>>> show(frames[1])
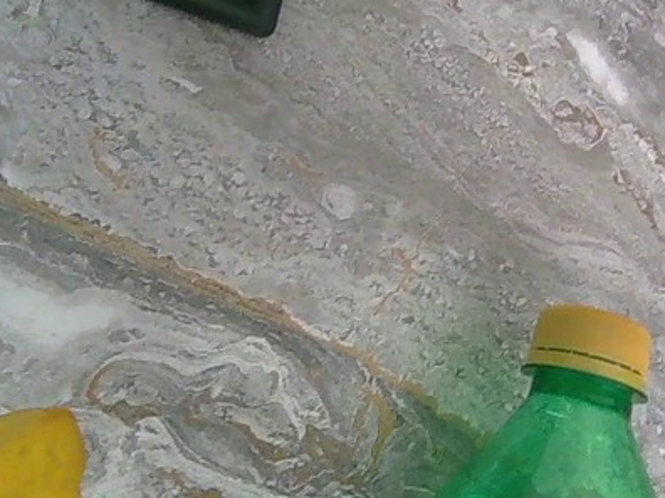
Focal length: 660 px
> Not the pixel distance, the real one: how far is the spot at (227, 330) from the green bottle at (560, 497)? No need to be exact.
90 millimeters
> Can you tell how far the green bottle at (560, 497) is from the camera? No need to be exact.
144 millimeters
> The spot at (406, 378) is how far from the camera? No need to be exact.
189 millimeters
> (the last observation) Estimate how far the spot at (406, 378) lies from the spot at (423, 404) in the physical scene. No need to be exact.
9 millimeters
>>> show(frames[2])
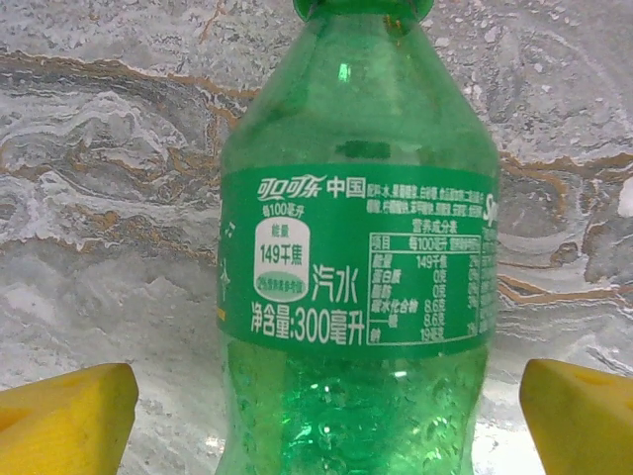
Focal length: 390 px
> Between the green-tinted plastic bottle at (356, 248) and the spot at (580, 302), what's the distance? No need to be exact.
93 millimeters
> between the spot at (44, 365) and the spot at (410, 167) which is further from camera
The spot at (44, 365)
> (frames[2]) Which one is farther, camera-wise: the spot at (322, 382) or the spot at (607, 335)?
The spot at (607, 335)
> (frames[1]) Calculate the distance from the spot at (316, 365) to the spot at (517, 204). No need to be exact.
83 millimeters
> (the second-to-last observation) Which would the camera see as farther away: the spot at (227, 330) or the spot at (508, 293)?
The spot at (508, 293)
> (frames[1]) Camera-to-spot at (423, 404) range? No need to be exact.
190 millimeters
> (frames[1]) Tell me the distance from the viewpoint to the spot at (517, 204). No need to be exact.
209 millimeters
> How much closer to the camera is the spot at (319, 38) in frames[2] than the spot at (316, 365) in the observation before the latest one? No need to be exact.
99 millimeters
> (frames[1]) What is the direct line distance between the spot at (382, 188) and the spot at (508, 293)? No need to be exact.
51 millimeters
